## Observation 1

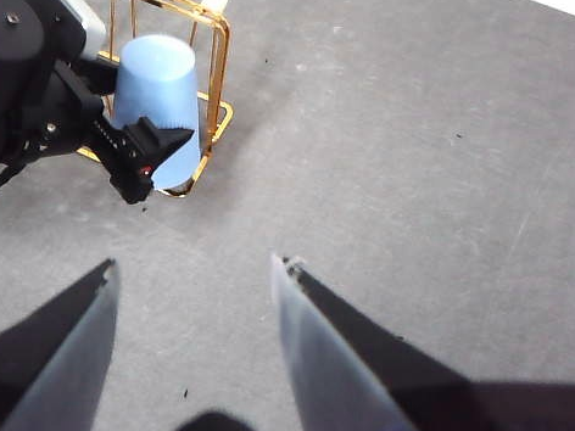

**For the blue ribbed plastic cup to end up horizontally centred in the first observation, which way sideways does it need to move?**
right

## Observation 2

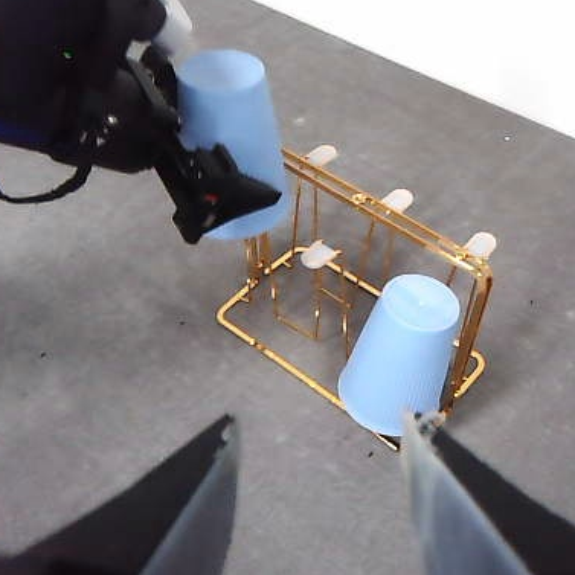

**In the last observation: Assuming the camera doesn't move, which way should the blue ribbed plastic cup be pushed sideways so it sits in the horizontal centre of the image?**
left

